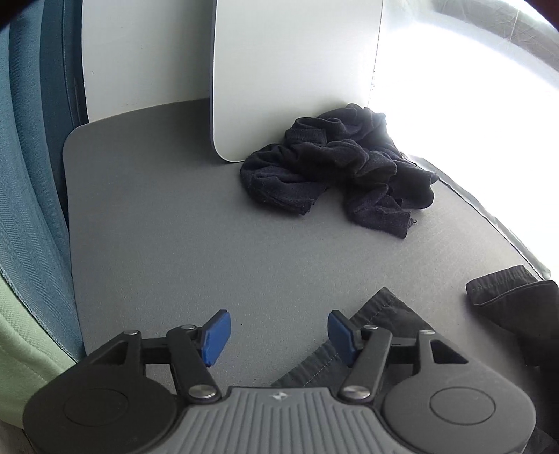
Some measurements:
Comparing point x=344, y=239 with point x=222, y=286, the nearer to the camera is point x=222, y=286.
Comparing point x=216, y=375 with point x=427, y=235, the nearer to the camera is point x=216, y=375.
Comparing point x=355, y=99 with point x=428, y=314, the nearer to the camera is point x=428, y=314.
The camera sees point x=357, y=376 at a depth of 6.8 cm.
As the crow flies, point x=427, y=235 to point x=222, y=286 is 33.4 cm.
